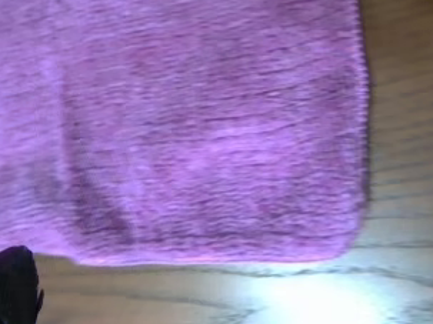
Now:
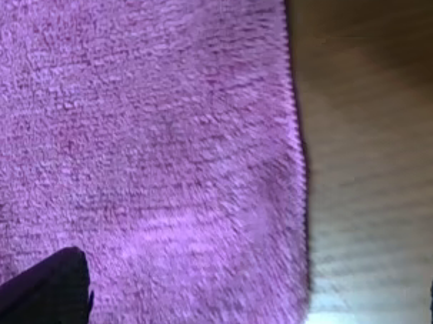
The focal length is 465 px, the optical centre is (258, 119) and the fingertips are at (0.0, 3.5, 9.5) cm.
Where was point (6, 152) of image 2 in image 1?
[81, 74]
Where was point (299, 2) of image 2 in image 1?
out of view
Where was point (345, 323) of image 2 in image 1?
[400, 228]
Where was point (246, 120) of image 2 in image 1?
[311, 35]
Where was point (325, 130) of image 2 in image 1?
[386, 43]
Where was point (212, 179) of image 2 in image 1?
[277, 89]
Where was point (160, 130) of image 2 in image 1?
[228, 46]
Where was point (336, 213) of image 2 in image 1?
[396, 123]
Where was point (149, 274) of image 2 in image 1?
[214, 185]
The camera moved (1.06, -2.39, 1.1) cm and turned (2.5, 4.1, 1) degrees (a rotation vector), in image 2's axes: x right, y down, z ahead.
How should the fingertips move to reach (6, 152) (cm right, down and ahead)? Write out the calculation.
Same point in image 1: (81, 74)
Lens distortion: small
Corrected for the turn = (81, 74) rotated by (-2.5, -4.1, -1) degrees = (42, 97)
Parallax in y = 97 - 152 = -55 px
Pixels from centre = 97 - 119 = -22 px
Depth = (focal length · move down - pixels from centre · move ahead) / parallax = (465 · (-2.39) - (-22) · 1.1) / (-55) = (-1111.35 - (-24.2)) / (-55) = -1087.15 / (-55) = 19.8 cm
Right of the camera = (x - centre x) · depth / focal length = (6 - 258) · 19.8 / 465 = -10.7 cm
Down from the camera = (y - centre y) · depth / focal length = (152 - 119) · 19.8 / 465 = 1.4 cm
Offset = (right, down, depth) - fingertips = (-10.7, 1.4, 19.8) - (0.0, 3.5, 9.5) = (-10.7, -2.1, 10.3) cm
Between the fingers? no
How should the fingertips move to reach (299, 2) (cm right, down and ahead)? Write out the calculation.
Same point in image 1: out of view, so can't triangulate
Depth by eye ≈ 15.6 cm
Right of the camera = (x - centre x) · depth / focal length = (299 - 258) · 15.6 / 465 = 1.4 cm
Down from the camera = (y - centre y) · depth / focal length = (2 - 119) · 15.6 / 465 = -3.9 cm
Offset = (right, down, depth) - fingertips = (1.4, -3.9, 15.6) - (0.0, 3.5, 9.5) = (1.4, -7.4, 6.1) cm
Between the fingers? no
